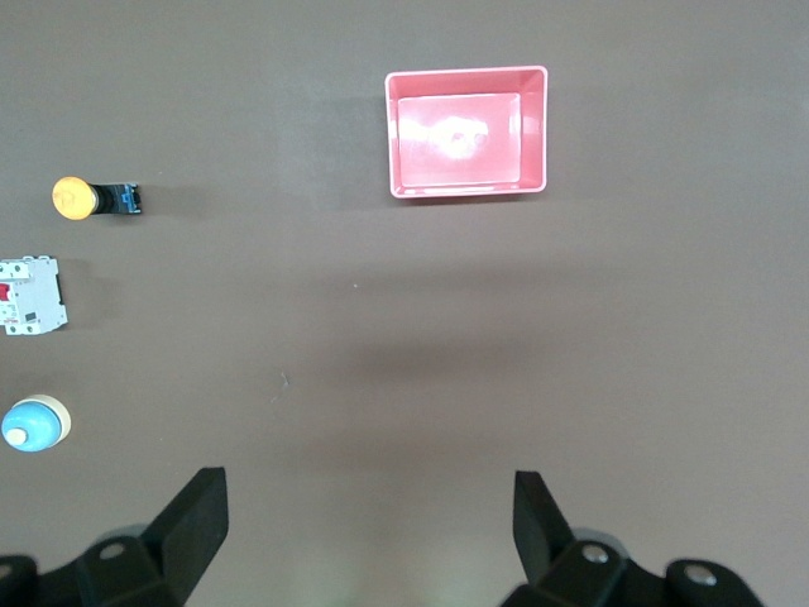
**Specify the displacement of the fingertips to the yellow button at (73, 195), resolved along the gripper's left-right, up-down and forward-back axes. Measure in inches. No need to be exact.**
Left 12 in, then up 5 in, then forward 12 in

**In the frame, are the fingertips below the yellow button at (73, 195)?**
Yes

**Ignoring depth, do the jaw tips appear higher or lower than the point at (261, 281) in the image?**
Lower

